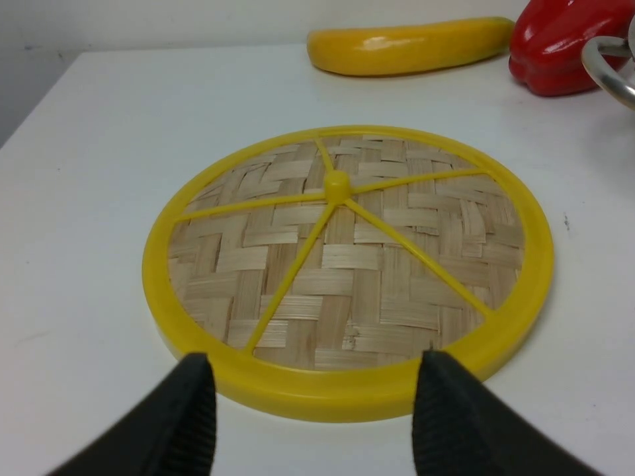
How many millimetres is the lid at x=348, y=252 from the camera along each axis? The axes are x right, y down, z forward; give signed x, y, z. (23, 3, 297)
